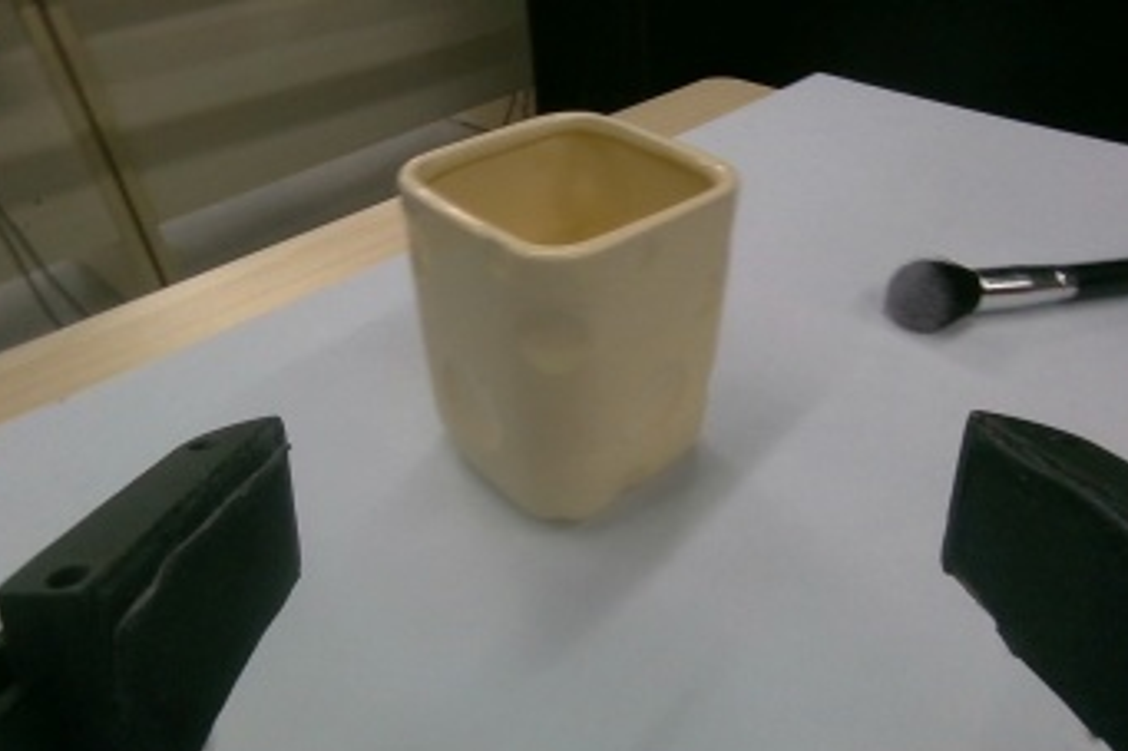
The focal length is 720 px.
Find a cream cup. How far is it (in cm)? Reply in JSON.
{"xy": [567, 306], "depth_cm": 18.3}
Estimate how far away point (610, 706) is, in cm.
20.0
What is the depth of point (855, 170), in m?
0.457
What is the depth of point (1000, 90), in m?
0.898
